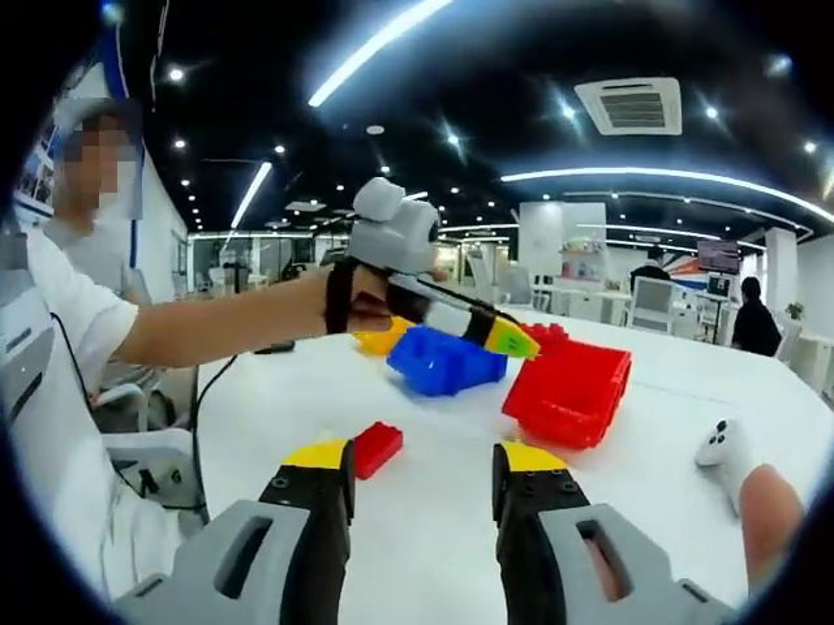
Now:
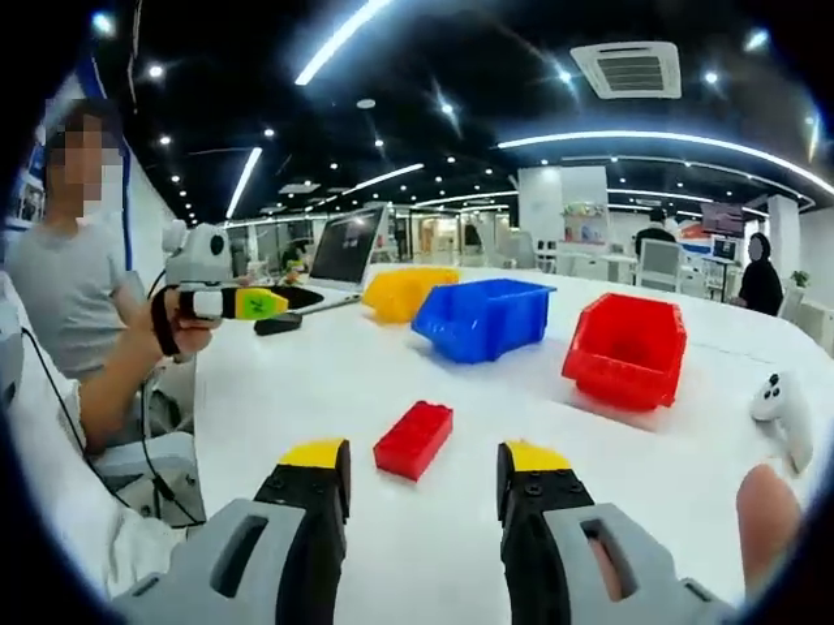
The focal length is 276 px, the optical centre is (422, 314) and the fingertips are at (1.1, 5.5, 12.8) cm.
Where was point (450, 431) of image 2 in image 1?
[399, 448]
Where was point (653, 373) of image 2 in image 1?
[585, 417]
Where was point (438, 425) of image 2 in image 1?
[388, 443]
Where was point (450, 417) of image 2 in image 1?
[399, 437]
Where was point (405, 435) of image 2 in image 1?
[362, 447]
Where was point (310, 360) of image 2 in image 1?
[300, 379]
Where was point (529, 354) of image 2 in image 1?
[486, 391]
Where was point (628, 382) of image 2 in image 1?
[562, 423]
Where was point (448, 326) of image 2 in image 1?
[415, 362]
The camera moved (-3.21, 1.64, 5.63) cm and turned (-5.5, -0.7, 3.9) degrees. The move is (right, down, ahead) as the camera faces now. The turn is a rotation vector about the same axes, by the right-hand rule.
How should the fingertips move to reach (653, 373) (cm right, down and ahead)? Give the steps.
Match in image 1: (585, 417)
Lens distortion: too large to triangulate
Depth by eye ≈ 16.6 cm
Right of the camera ≈ 19.3 cm
Down from the camera ≈ 4.9 cm
From the fingertips = (right, down, depth) - fingertips = (19.3, 4.9, 16.6) - (1.1, 5.5, 12.8) = (18.2, -0.6, 3.8) cm
Between the fingers? no
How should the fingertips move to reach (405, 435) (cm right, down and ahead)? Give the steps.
Match in image 1: (362, 447)
Lens distortion: too large to triangulate
Depth by eye ≈ 17.1 cm
Right of the camera ≈ -1.1 cm
Down from the camera ≈ 8.0 cm
From the fingertips = (right, down, depth) - fingertips = (-1.1, 8.0, 17.1) - (1.1, 5.5, 12.8) = (-2.2, 2.5, 4.3) cm
Between the fingers? no
